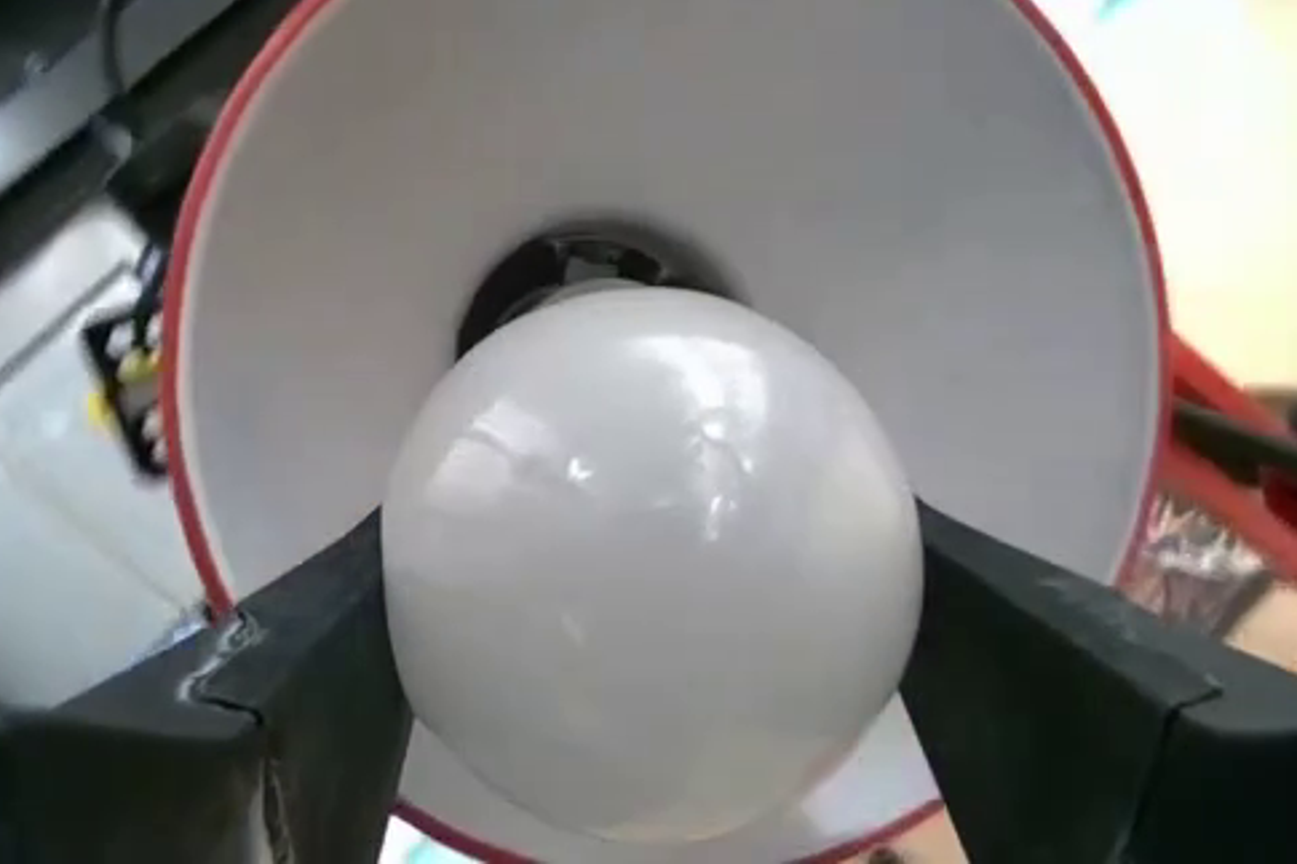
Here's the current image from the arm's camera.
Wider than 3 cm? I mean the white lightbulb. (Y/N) Y.
